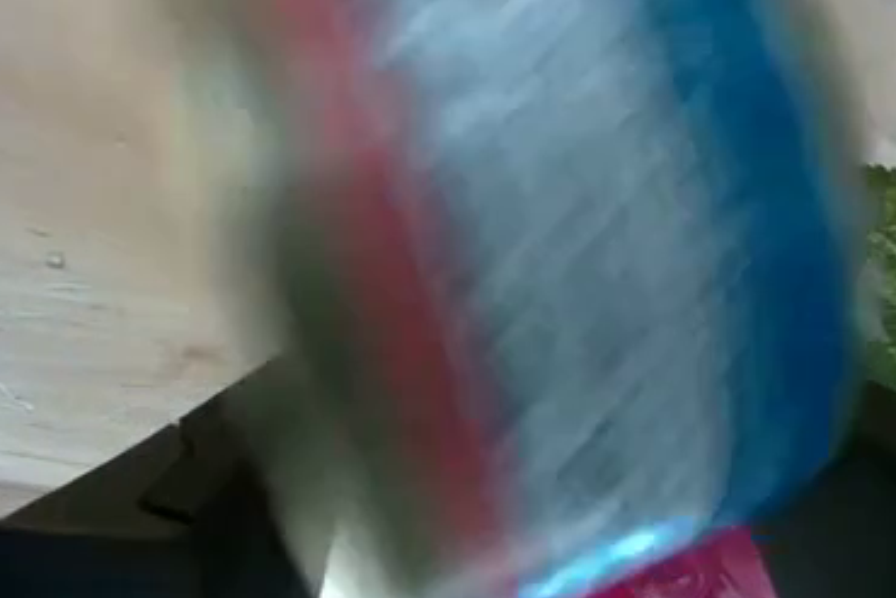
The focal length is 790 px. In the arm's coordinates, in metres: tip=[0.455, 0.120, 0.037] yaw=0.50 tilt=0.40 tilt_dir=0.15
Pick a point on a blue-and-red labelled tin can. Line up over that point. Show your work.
Blue-and-red labelled tin can: at (563, 236)
Where the gripper would land: (448, 227)
Error right in the image ≈ -0.013 m (as if seen from straight overhead; perspective puts the point's pixel right of the landing spot)
Error up in the image ≈ 0.034 m
Image right, in the arm's axes = (cos(yaw), sin(yaw)) = (cos(0.50), sin(0.50)) = (0.878, 0.479)
Image up, in the arm's axes = (-sin(yaw), cos(yaw)) = (-0.479, 0.878)
Move = error right × image right + error up × image up = -0.013 × (0.878, 0.479) + 0.034 × (-0.479, 0.878) = (-0.028, 0.024) m
Target = tip + move = (0.455, 0.120) + (-0.028, 0.024) = (0.427, 0.144) m
Length of the move = √((-0.028)² + 0.024²) = 0.037 m
Lined up before moving (within 0.02 m)? 0.037 ≥ 0.02, so no
